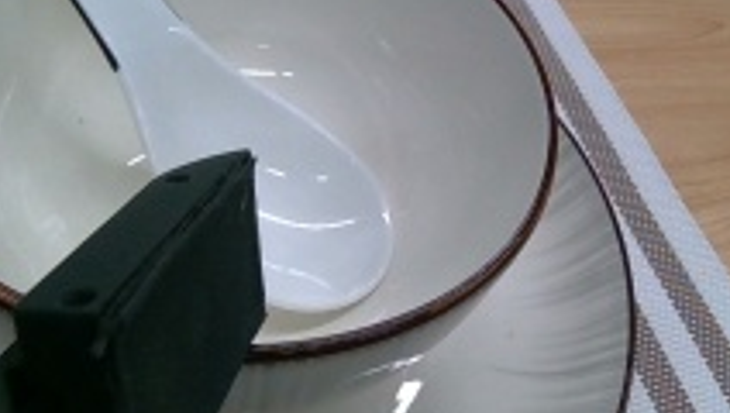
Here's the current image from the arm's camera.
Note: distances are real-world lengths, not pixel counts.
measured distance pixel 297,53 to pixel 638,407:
12 cm
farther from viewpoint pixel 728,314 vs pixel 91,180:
pixel 728,314
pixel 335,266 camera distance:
17 cm
